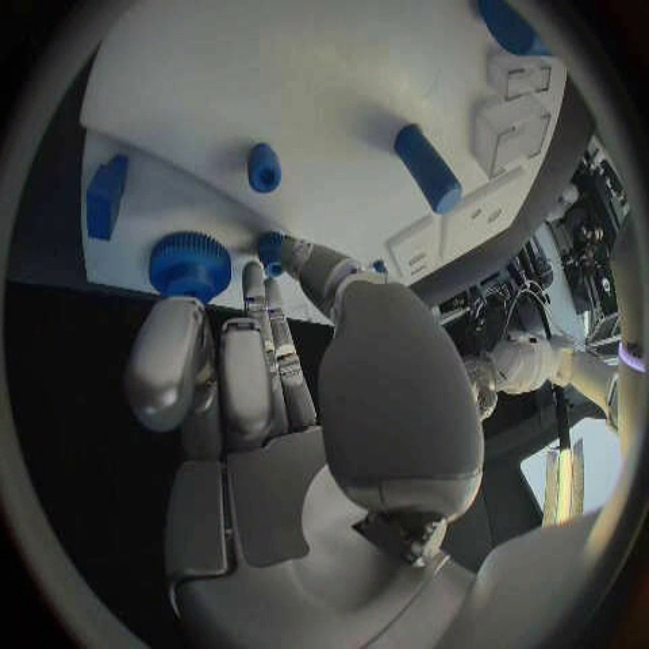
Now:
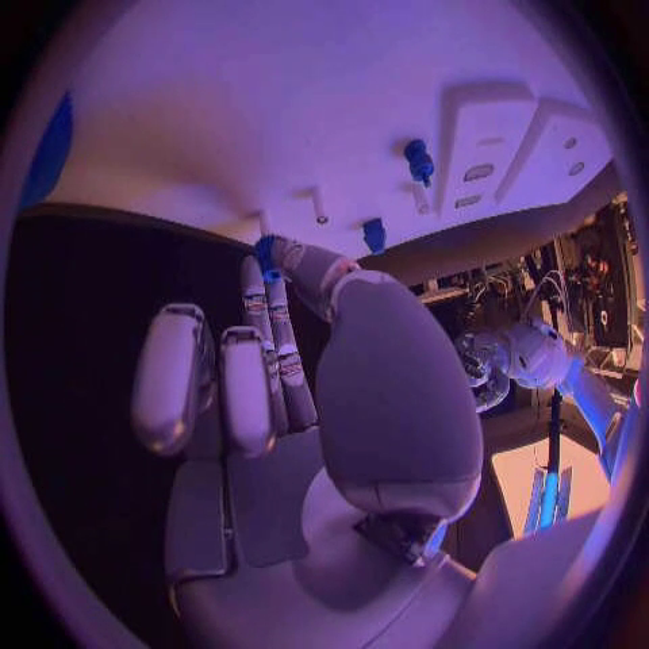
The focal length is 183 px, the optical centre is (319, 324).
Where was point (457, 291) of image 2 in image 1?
[459, 312]
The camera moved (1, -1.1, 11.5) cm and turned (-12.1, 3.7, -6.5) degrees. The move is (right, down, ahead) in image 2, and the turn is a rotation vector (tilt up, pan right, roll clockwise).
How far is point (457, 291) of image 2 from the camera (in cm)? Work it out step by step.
Match in image 1: (459, 312)
Lens distortion: too large to triangulate
Depth by eye: about 126.4 cm
